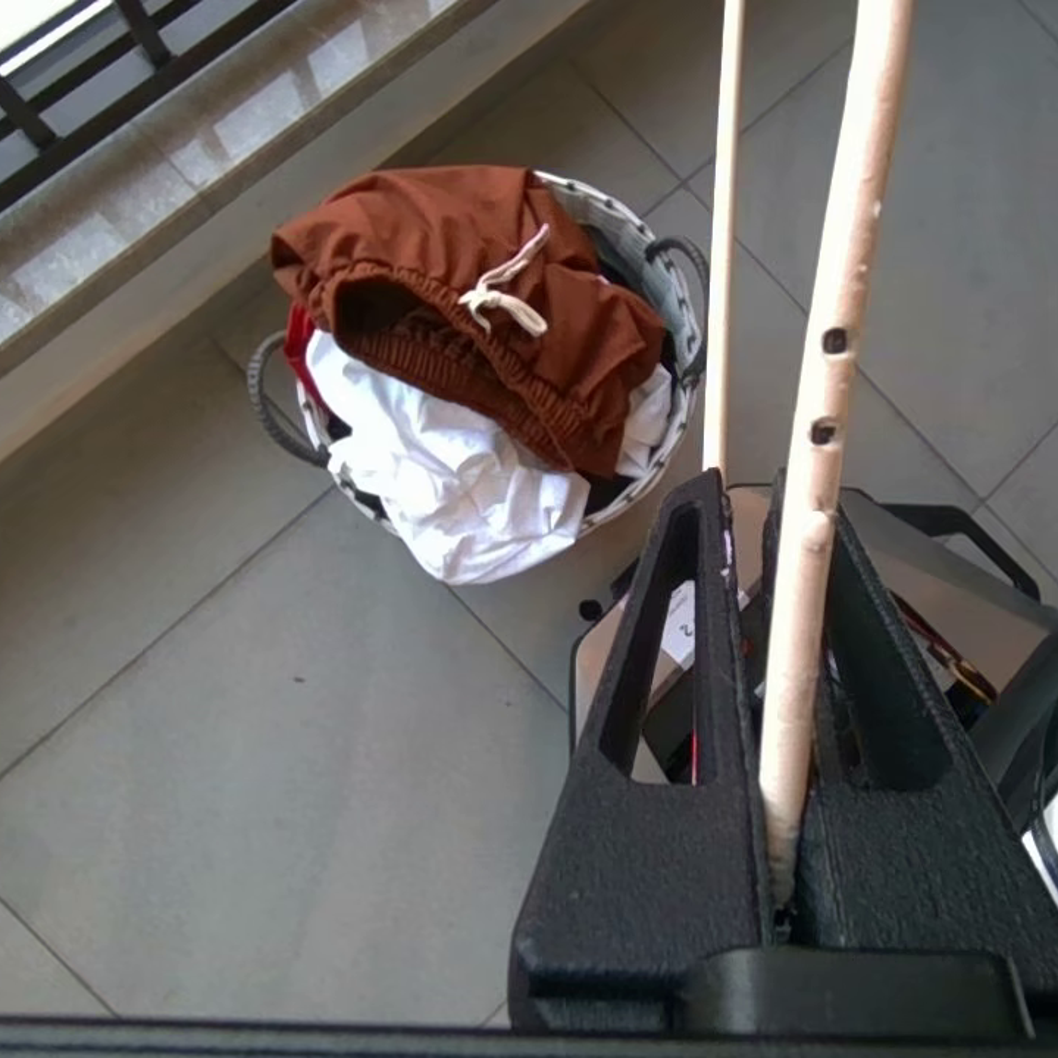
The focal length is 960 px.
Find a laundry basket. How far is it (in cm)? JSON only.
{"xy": [631, 247], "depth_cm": 93.6}
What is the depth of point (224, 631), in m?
1.15
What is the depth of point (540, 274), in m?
0.81
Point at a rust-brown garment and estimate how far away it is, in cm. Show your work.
Position in the image: (375, 259)
Edges: (326, 201), (648, 377)
Span in the image = sqrt((648 - 326)**2 + (377 - 201)**2) = 367 px
Actual span ~ 30.7 cm
Depth = focal length * actual span / span in the image = 960 * 30.7 / 367 = 80.3 cm
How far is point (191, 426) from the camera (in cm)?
116.0
